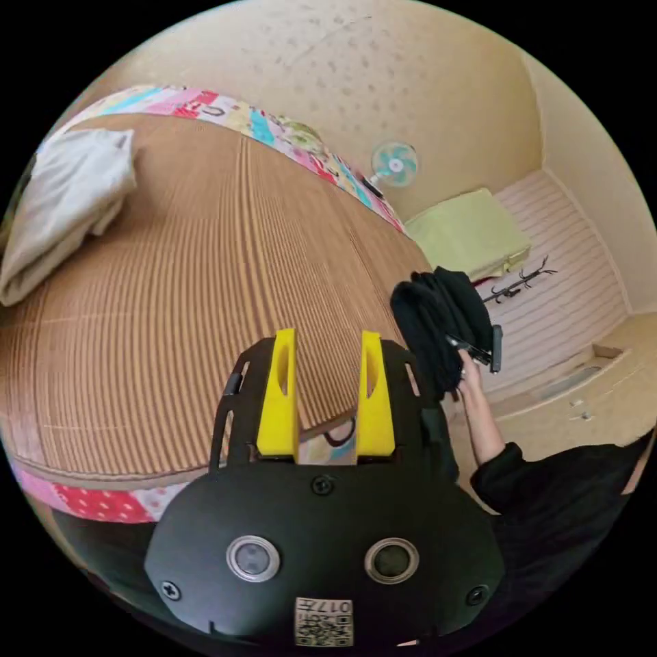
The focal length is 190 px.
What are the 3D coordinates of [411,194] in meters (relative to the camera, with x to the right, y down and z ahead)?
(0.760, -1.343, 1.463)

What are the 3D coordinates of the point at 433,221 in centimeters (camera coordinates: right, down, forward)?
(105.8, -118.8, 164.4)

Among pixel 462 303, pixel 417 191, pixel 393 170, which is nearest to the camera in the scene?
pixel 462 303

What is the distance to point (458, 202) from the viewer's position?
1.464m

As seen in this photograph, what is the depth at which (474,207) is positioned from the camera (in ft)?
4.532

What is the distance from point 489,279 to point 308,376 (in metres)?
2.305

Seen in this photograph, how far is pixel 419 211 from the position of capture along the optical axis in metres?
1.690

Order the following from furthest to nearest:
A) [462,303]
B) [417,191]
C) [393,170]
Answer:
[417,191] → [393,170] → [462,303]

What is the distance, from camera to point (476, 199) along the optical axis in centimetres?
135.8

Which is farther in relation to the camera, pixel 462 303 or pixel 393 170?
pixel 393 170

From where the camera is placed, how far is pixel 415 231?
1781 mm

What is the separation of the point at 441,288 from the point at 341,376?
46.3 centimetres

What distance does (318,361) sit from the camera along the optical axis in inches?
9.28

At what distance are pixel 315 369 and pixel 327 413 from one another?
2.09 inches

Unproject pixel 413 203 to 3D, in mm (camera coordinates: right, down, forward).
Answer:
(823, -1329, 1580)

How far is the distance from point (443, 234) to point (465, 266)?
0.406 metres

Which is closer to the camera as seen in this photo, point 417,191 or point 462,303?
point 462,303

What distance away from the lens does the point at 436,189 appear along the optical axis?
1.401 metres

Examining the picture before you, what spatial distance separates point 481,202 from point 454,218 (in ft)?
1.292

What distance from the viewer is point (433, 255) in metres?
1.683

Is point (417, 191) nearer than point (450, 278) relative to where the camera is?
No

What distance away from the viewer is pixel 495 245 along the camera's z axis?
1.314 m
